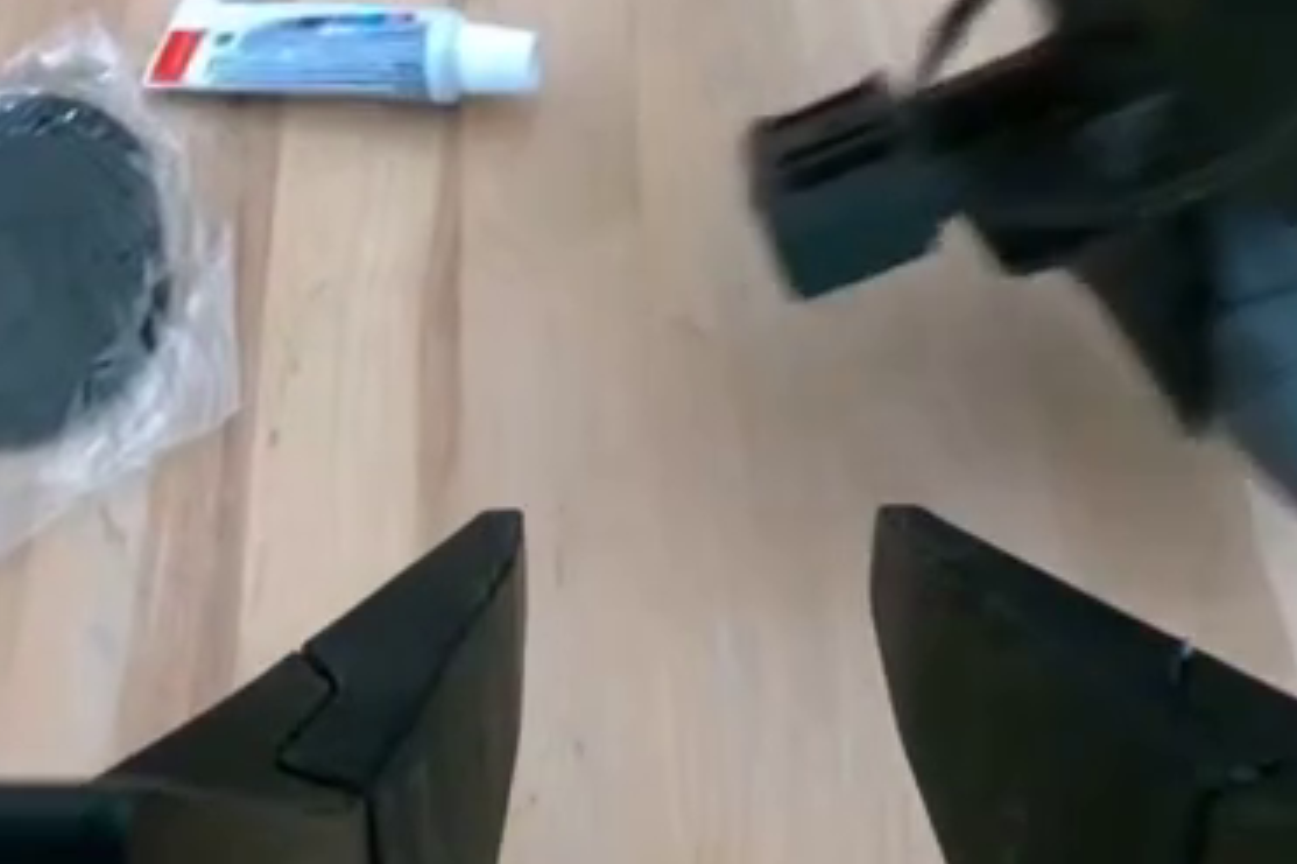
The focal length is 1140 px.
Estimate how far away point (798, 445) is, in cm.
26.8
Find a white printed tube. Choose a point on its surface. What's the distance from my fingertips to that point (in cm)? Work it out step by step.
Where the fingertips would meet: pixel (703, 554), depth ≈ 10.9 cm
White printed tube: pixel (337, 54), depth ≈ 29.0 cm
Ahead = object depth - fingertip depth = 29.0 - 10.9 = 18.1 cm
Right of the fingertips ≈ -7.6 cm
Down from the fingertips ≈ -9.7 cm
Straight-line distance = sqrt(ahead^2 + right^2 + down^2) = sqrt(18.1^2 + (-7.6)^2 + (-9.7)^2) = 21.9 cm
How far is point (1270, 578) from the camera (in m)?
0.26
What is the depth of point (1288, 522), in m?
0.27
